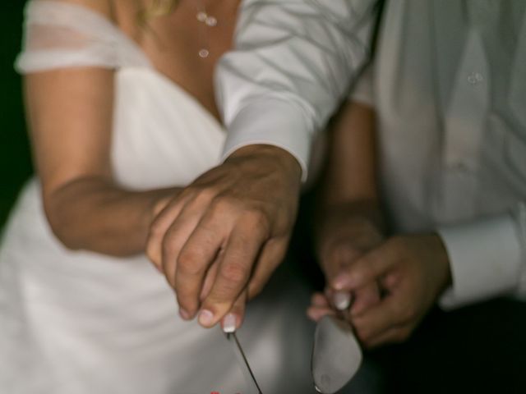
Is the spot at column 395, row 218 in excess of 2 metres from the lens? no
